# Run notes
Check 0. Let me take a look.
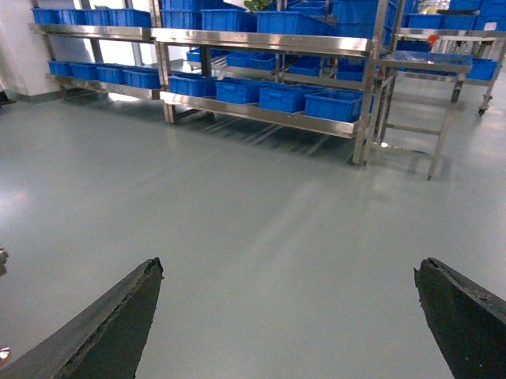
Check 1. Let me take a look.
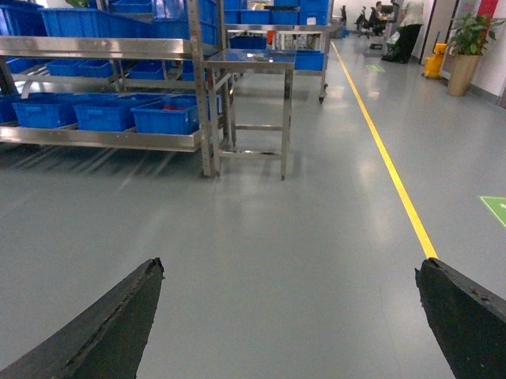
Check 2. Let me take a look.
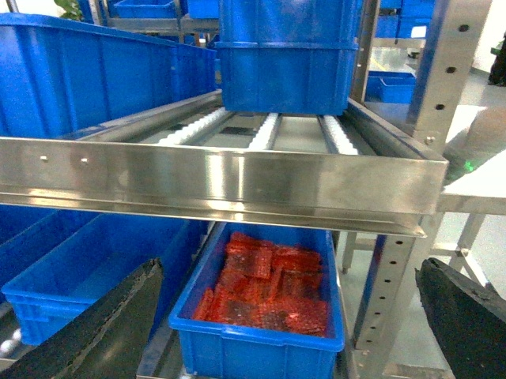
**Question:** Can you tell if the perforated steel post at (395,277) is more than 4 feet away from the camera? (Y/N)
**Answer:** N

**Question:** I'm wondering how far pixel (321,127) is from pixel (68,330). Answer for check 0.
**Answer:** roughly 7.7 feet

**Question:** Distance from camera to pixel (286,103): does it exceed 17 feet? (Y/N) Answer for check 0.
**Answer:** N

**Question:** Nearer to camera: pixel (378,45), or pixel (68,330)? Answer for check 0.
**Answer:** Should be pixel (68,330).

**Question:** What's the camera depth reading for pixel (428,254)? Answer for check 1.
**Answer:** Pixel (428,254) sits about 5.1 feet away.

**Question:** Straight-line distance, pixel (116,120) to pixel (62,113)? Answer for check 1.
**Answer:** Close to 1.5 feet.

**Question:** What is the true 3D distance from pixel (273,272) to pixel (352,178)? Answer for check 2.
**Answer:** My estimate is 2.0 feet.

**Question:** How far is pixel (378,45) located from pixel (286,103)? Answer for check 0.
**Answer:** Close to 2.4 feet.

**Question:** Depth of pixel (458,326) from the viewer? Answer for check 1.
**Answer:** Looks like 0.3 feet.

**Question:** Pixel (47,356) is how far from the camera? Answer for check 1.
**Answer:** Approximately 0.2 feet.

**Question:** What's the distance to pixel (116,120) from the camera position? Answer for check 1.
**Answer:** Looks like 6.6 feet.

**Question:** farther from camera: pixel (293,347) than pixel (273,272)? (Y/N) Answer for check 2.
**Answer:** N

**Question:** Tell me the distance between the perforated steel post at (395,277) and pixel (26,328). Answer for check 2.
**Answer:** Around 2.7 feet.

